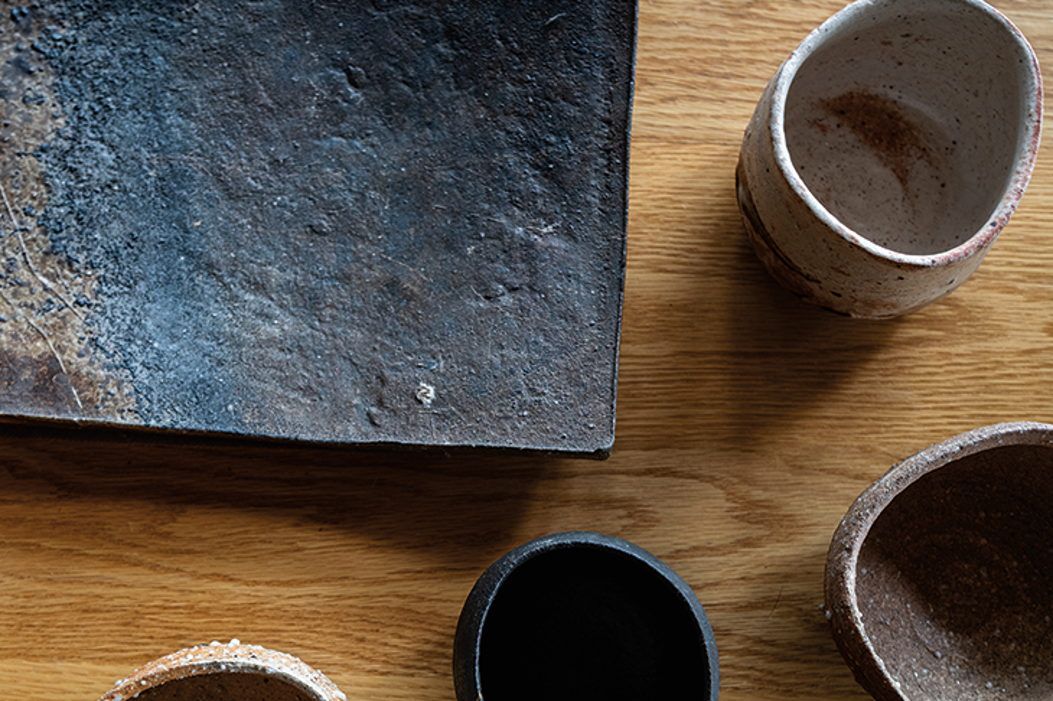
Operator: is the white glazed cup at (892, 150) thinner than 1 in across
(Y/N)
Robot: N
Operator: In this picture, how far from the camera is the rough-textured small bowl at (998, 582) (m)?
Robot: About 0.364 m from the camera.
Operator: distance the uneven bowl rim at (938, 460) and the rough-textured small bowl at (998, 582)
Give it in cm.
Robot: 6.0 cm or so.
